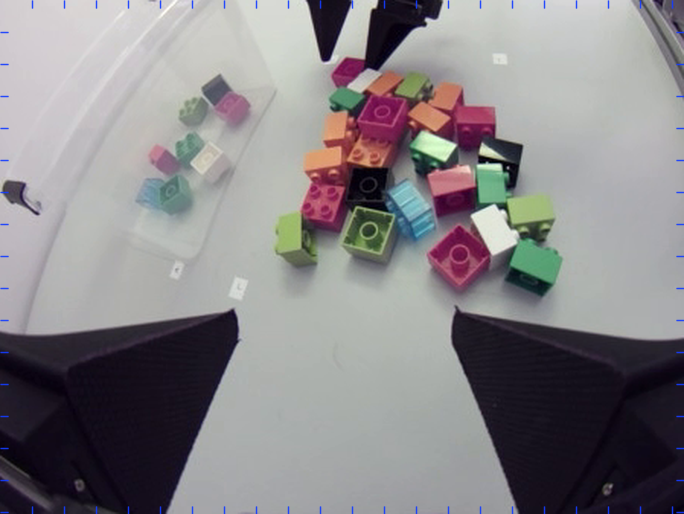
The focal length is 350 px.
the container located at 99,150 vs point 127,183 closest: The container located at 99,150.
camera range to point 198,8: 21.8 cm.
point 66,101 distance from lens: 25.9 cm.
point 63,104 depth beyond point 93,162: 7.4 cm.
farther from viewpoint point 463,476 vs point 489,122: Point 489,122.
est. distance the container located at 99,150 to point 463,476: 32.4 cm.
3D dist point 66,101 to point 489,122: 42.2 cm.
